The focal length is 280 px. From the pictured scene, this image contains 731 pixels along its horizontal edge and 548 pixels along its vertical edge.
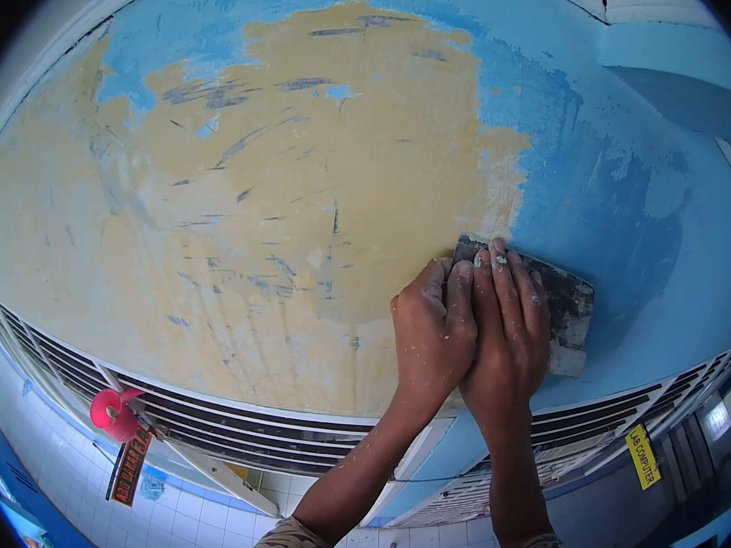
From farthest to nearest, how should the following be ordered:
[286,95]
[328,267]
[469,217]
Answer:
[328,267]
[469,217]
[286,95]

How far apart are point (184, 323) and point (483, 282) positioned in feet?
1.21

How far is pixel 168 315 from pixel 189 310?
43 mm

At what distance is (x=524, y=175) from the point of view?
0.695 feet

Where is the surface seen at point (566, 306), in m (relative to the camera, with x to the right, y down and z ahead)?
(0.220, 0.034, 0.251)

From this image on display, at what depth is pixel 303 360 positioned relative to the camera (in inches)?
13.91

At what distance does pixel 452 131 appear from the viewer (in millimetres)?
197

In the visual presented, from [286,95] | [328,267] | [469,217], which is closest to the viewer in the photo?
[286,95]

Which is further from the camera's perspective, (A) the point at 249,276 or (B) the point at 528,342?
(A) the point at 249,276

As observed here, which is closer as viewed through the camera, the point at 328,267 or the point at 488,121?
the point at 488,121

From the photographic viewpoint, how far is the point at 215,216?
24.1 cm

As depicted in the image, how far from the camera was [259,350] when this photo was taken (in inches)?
13.66

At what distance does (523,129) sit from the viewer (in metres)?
0.19

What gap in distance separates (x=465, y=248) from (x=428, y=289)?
6.4 cm

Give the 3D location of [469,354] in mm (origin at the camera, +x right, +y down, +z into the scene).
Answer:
(81, 62, 202)

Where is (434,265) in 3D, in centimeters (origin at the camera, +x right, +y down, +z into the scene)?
(6.0, -0.8, 23.8)

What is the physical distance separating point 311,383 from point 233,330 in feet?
0.45

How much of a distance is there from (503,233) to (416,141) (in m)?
0.12

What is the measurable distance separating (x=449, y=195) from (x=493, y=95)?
98mm

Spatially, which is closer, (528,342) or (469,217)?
(528,342)

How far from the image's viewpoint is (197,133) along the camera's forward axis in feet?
0.64

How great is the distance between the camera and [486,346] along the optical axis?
0.21 m

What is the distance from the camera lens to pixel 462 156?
20.8cm
